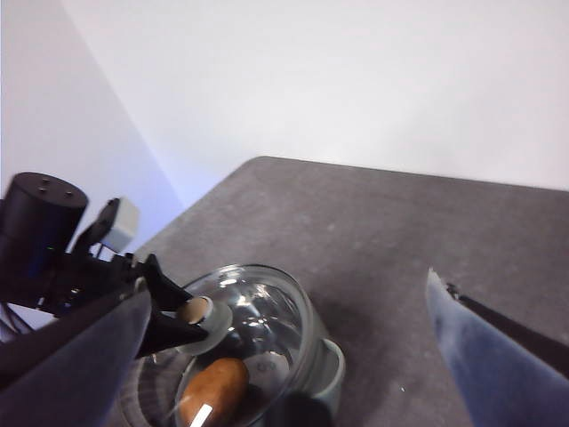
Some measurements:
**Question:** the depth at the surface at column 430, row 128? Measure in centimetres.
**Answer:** ~74.4 cm

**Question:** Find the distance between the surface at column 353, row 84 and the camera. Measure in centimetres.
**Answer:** ~78.9 cm

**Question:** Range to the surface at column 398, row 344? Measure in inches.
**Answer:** ~21.3 in

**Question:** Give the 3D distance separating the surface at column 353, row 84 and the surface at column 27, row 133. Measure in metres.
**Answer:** ~1.073 m

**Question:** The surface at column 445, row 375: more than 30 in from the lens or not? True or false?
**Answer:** false

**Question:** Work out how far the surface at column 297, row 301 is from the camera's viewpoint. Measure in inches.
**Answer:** ~18.4 in

